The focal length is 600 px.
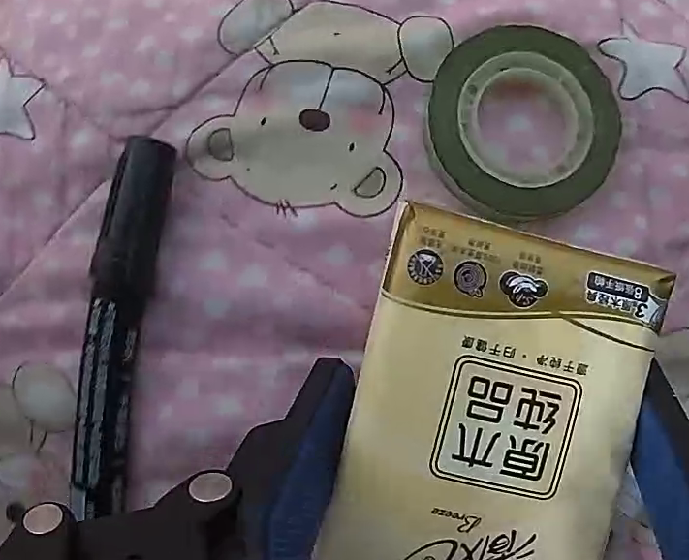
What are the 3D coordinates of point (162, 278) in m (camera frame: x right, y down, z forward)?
(-0.044, 0.000, 0.138)

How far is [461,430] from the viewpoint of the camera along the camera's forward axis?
101 millimetres

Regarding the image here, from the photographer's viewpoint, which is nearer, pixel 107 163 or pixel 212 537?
pixel 212 537

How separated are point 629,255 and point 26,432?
0.161m

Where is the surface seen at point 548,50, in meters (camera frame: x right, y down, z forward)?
(0.049, -0.057, 0.134)

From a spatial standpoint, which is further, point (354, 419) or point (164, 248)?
point (164, 248)

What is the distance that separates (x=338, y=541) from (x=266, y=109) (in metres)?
0.098

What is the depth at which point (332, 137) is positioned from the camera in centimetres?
14.0

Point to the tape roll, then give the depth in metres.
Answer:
(523,138), 0.135 metres

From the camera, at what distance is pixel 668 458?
82 millimetres

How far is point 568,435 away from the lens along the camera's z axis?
0.318 ft

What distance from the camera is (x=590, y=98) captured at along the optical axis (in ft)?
0.434

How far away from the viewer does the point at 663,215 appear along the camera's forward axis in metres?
0.136

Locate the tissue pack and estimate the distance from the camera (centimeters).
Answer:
(493,411), 9.9 centimeters

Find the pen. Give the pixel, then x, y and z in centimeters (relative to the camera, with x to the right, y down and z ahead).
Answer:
(117,326), at (-5.2, 1.1, 12.8)

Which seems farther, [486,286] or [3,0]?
[3,0]

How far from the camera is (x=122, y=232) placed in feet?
0.421

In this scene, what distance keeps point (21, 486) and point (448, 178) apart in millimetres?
137

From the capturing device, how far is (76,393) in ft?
0.447
